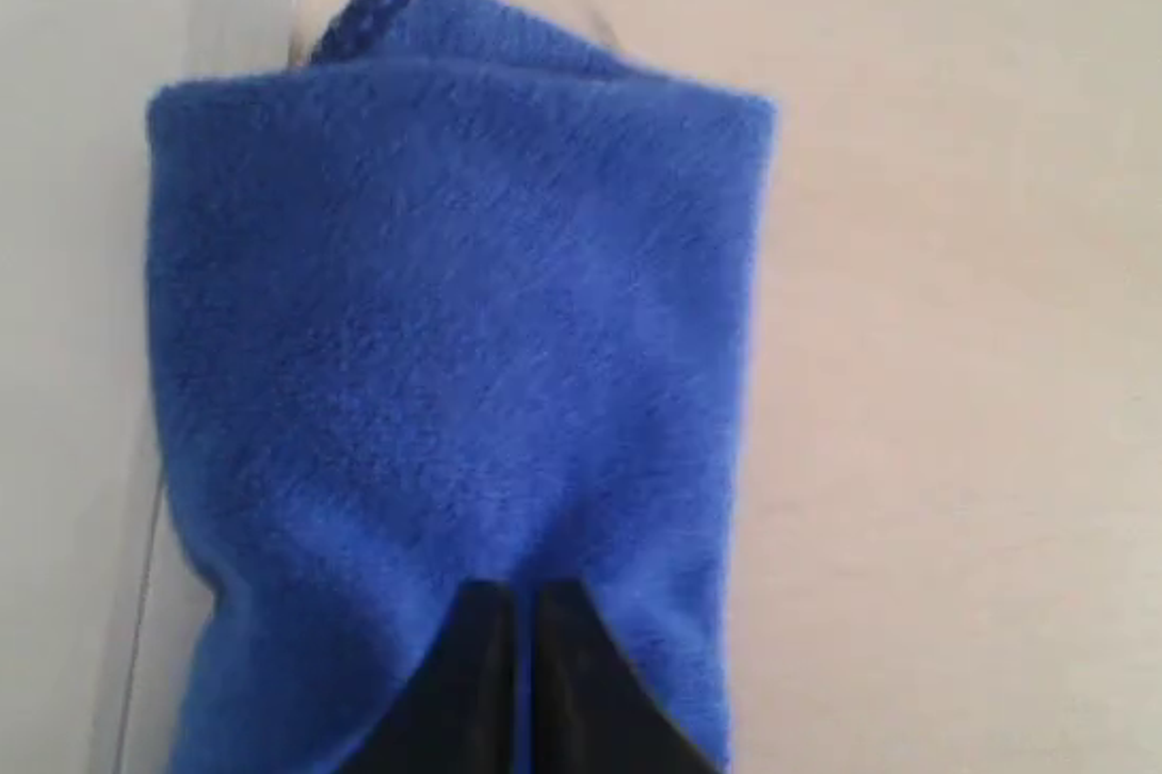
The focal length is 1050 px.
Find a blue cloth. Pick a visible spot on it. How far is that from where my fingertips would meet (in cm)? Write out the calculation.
Where the fingertips would meet: at (536, 654), depth ≈ 12.0 cm
Blue cloth: at (450, 261), depth ≈ 13.5 cm
Ahead = object depth - fingertip depth = 13.5 - 12.0 = 1.5 cm
Right of the fingertips ≈ -1.1 cm
Down from the fingertips ≈ -4.7 cm
Distance = sqrt(ahead^2 + right^2 + down^2) = sqrt(1.5^2 + (-1.1)^2 + (-4.7)^2) = 5.1 cm
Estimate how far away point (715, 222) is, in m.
0.149
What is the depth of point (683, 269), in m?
0.148
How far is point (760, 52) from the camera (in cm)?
19.5
